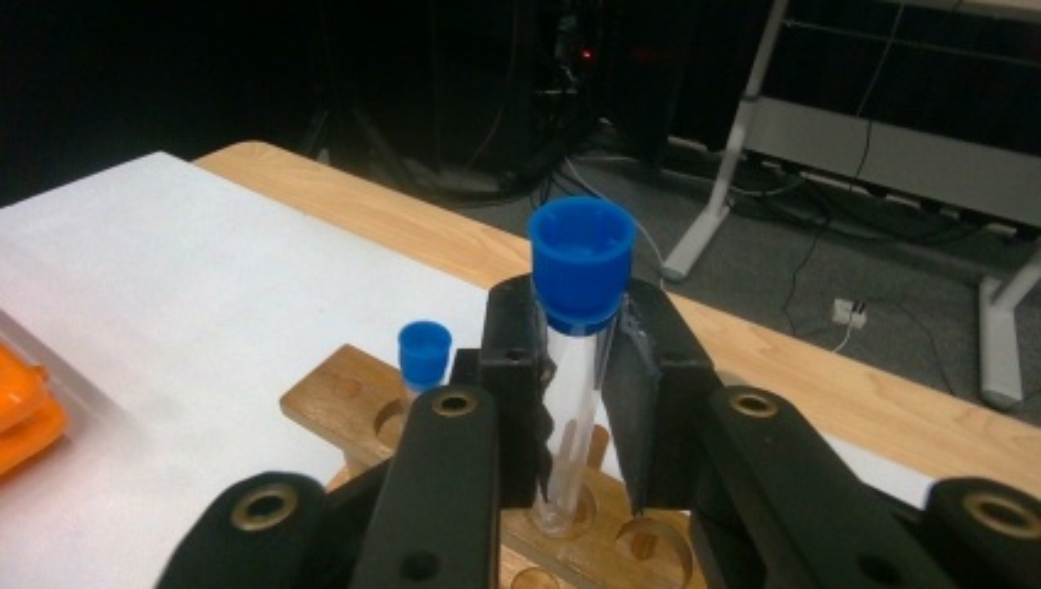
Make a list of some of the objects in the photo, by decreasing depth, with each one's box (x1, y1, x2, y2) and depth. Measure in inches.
1. white power adapter: [832, 299, 867, 329], 53.8 in
2. wooden test tube rack: [280, 346, 705, 589], 7.6 in

